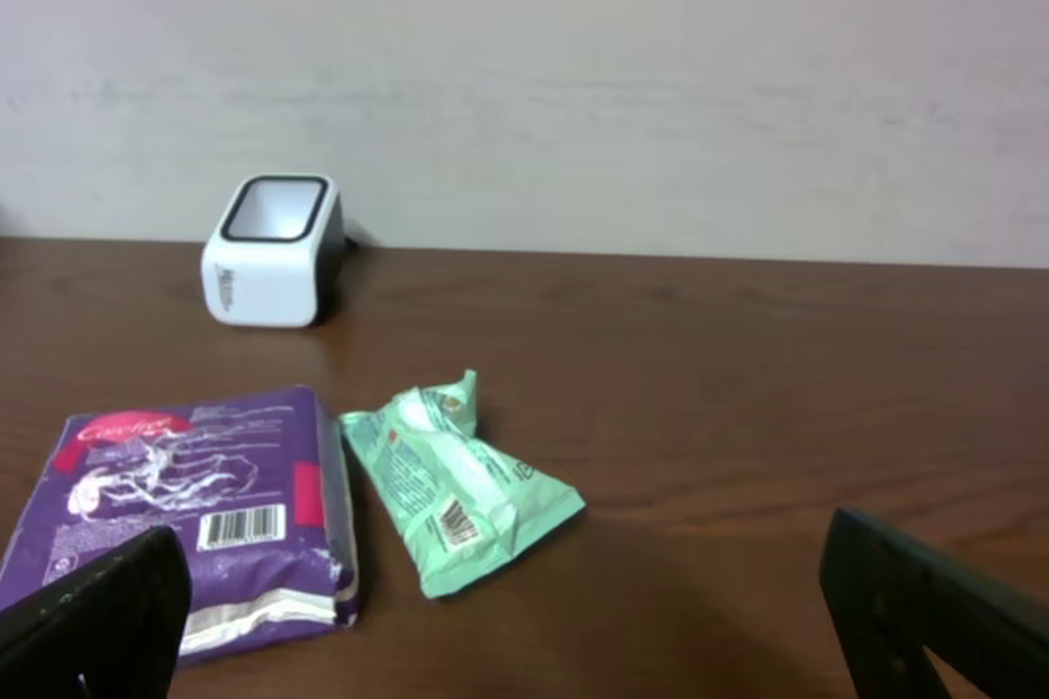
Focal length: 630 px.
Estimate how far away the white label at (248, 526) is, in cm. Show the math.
Actual size ≈ 3.2 cm
Endpoints: (200, 533), (285, 521)
Size in the image = √((285 − 200)² + (533 − 521)²) = 86 px
Depth = focal length × actual size ÷ size in the image = 630 × 3.2 ÷ 86 = 23.4 cm
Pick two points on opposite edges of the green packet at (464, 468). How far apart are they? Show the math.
Actual size ≈ 9.5 cm
Endpoints: (425, 389), (510, 559)
Size in the image = √((510 − 425)² + (559 − 389)²) = 190 px
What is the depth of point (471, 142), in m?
0.562
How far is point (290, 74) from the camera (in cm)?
54.6
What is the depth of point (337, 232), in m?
0.531
